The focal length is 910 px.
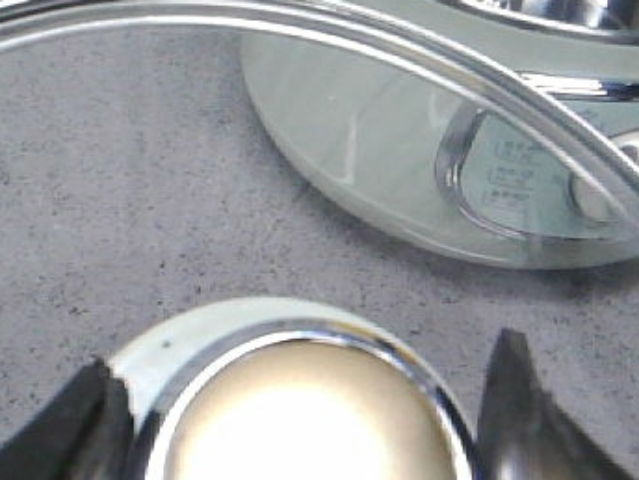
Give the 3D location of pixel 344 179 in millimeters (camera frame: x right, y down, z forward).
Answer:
(10, -25, 370)

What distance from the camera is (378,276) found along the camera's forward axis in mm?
391

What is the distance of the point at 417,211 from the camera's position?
1.176 feet

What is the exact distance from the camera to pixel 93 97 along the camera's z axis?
0.449 m

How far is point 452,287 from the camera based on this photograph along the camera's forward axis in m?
0.391

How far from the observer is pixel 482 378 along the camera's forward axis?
1.186ft

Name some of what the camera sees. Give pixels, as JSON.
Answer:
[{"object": "glass lid", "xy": [8, 201]}]

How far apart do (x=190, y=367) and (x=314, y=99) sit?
261 mm

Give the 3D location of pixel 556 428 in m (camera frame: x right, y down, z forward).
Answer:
(0.026, 0.021, 0.100)

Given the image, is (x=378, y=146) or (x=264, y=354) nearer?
(x=264, y=354)

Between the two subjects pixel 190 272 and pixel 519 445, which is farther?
pixel 190 272

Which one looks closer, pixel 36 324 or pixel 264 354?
pixel 264 354

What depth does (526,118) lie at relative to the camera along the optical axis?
7.73 inches

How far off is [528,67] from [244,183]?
0.158m

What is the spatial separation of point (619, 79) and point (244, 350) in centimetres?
23.1

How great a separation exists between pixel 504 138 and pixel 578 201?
0.040 m

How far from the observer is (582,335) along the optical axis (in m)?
0.380

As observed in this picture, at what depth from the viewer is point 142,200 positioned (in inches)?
16.04
